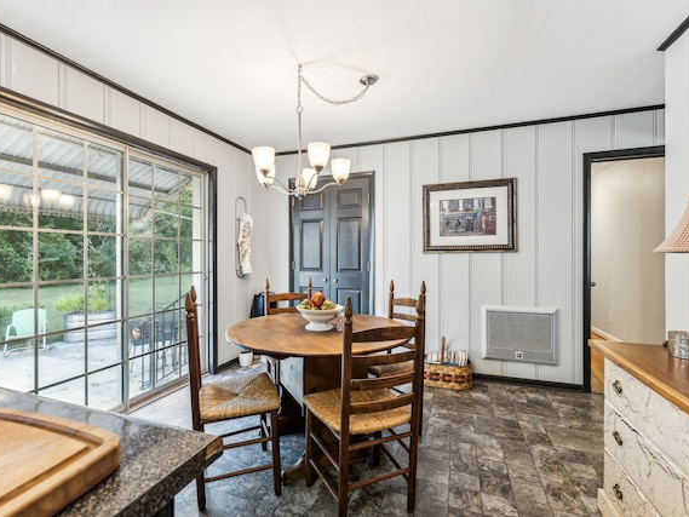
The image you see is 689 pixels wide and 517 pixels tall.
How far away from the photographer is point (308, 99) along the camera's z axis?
2.82 meters

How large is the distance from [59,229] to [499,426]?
11.0 feet

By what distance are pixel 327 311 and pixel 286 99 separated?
181 cm

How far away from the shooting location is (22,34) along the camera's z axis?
1.89m

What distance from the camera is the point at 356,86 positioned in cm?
261

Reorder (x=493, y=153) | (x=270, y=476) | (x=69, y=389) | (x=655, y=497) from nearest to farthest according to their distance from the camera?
1. (x=655, y=497)
2. (x=270, y=476)
3. (x=69, y=389)
4. (x=493, y=153)

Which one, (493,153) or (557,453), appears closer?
(557,453)

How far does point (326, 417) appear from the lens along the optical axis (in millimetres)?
1649

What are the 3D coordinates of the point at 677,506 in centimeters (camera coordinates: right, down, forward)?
(108, 80, 115)

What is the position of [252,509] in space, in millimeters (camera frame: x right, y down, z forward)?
(-454, 1231, 1670)

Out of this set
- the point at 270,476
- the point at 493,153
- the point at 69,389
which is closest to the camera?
the point at 270,476

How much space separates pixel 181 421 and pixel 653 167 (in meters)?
5.57

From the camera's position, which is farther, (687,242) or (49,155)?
(49,155)

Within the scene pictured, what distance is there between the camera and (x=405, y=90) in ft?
8.80

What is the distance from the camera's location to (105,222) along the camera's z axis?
8.30ft

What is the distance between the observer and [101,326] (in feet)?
8.18

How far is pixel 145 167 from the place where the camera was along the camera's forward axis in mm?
2901

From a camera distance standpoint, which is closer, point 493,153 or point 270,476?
point 270,476

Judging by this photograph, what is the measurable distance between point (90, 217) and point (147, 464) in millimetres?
2431

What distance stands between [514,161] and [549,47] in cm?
133

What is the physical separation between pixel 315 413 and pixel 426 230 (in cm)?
242

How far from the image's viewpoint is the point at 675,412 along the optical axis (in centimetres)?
117

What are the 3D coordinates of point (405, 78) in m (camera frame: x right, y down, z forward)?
(0.43, -1.31, 2.50)
